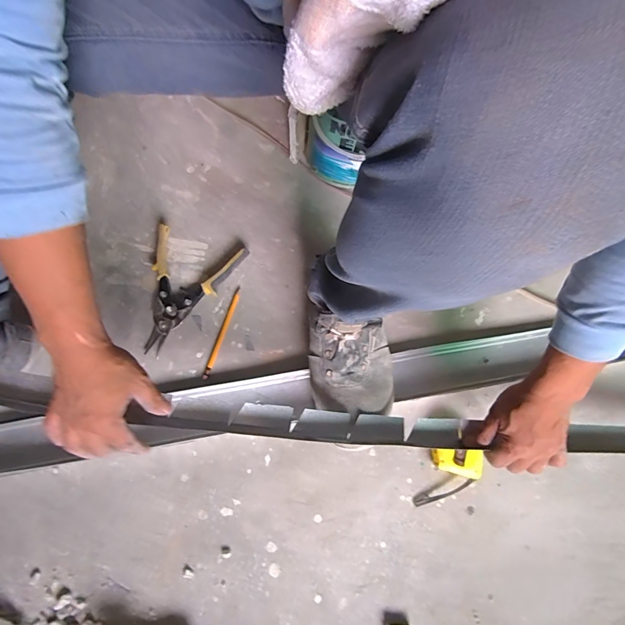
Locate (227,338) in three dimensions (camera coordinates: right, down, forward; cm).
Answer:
(-14.6, 4.4, 60.2)

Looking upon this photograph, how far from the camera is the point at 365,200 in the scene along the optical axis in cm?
22.7

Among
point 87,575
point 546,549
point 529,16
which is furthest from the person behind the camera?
point 546,549

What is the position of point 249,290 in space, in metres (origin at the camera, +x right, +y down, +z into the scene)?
(-0.113, -0.039, 0.632)

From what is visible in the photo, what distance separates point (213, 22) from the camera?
1.237 feet

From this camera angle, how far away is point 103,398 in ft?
1.194

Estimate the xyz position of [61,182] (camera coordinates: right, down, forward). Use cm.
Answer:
(-21.5, -11.1, 29.8)

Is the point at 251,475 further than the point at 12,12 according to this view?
Yes

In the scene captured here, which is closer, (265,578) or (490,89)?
(490,89)

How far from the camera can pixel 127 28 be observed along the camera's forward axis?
1.203 feet

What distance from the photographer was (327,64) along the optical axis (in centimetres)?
20.9

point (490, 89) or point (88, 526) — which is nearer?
point (490, 89)

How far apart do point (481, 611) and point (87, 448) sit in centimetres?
57.4

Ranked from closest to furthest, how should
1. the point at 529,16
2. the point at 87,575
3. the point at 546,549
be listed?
the point at 529,16 → the point at 87,575 → the point at 546,549

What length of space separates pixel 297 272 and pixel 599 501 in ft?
2.011

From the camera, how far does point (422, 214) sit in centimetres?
17.7

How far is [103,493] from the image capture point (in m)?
0.523

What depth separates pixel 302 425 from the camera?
0.477 m

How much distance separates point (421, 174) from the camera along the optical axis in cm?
16.4

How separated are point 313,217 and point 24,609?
2.407 feet

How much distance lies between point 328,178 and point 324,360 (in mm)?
383

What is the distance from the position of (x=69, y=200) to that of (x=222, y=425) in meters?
0.309

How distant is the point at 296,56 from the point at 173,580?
0.625 m
